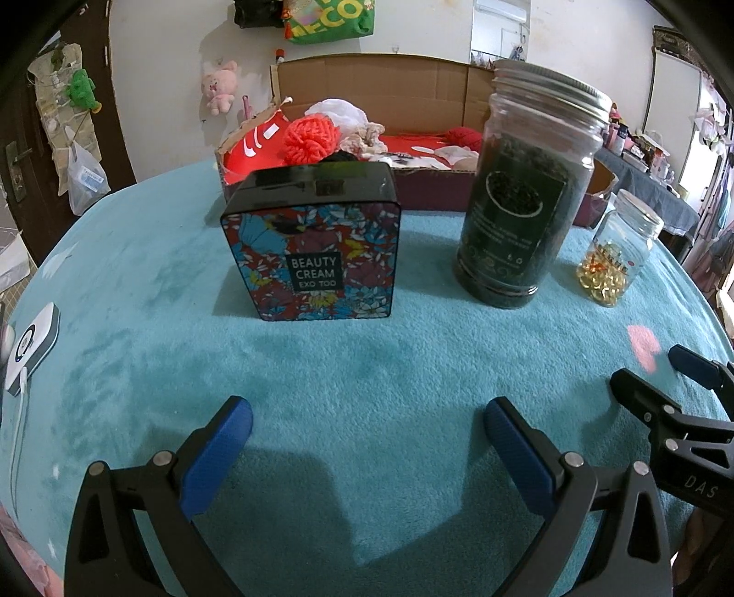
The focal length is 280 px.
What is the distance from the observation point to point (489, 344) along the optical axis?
13.0cm

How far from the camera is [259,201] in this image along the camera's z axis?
93mm

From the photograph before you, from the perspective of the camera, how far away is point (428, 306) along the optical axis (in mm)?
146

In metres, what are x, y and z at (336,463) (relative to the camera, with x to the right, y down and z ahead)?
(-0.012, 0.053, 0.094)

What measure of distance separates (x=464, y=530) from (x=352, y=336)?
9.8 cm

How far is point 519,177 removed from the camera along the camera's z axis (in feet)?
0.310

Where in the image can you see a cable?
(22,390)

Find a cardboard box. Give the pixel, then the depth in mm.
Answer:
(367, 82), 298 mm

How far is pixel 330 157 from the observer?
0.210m

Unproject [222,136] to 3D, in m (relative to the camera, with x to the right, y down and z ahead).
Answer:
(-0.681, -0.855, 0.989)

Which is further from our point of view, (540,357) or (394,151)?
(394,151)

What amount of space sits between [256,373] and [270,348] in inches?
0.56

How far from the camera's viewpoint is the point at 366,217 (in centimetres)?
9.7

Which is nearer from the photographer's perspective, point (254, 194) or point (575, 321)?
point (254, 194)

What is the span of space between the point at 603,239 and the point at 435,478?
0.600 feet

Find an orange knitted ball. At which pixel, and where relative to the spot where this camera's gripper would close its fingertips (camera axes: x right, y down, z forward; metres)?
(311, 140), offset (-0.054, -0.206, 0.098)

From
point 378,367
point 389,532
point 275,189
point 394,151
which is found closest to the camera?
point 389,532

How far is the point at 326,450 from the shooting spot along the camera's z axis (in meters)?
0.098

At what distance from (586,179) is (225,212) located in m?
0.152

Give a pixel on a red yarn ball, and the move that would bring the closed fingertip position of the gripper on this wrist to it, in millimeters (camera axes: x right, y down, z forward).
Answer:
[464, 135], offset (136, -293, 188)

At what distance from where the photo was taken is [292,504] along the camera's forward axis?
0.083 metres

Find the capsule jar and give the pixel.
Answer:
[615,252]

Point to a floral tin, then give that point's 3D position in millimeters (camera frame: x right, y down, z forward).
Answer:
(314, 248), at (-21, -27, 106)
